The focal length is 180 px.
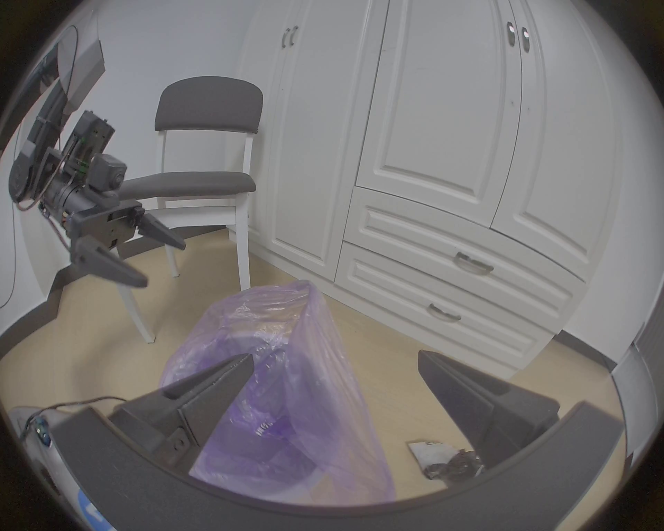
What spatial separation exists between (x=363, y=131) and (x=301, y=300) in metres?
0.500

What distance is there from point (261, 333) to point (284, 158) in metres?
0.636

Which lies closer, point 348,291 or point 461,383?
point 461,383

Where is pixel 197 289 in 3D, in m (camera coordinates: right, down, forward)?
(-0.548, 0.096, 0.619)

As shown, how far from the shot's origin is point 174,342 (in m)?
0.405

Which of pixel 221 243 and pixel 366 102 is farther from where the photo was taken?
pixel 221 243

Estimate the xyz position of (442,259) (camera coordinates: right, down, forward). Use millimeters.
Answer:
(308, -20, 456)

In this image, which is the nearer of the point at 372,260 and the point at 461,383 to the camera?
the point at 461,383

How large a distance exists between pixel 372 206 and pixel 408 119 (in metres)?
0.267

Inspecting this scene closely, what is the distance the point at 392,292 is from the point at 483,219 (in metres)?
0.350

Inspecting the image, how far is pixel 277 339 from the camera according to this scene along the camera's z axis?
0.824ft

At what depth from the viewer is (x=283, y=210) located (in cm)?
70.9

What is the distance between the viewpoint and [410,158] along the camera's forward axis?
0.413 metres

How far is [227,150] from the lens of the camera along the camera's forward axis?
77.4 centimetres

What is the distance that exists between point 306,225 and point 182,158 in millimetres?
870

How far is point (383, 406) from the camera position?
1.254 ft

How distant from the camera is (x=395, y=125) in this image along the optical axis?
39.6cm

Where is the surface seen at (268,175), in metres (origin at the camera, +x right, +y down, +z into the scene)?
(-0.270, -0.385, 0.686)

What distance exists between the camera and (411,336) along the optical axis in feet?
1.980

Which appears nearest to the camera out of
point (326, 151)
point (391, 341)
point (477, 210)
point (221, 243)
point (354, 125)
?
point (477, 210)

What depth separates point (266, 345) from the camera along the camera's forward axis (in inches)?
9.81

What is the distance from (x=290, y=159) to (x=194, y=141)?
2.311 feet

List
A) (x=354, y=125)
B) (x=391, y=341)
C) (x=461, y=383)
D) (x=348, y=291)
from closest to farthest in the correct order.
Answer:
1. (x=461, y=383)
2. (x=354, y=125)
3. (x=391, y=341)
4. (x=348, y=291)
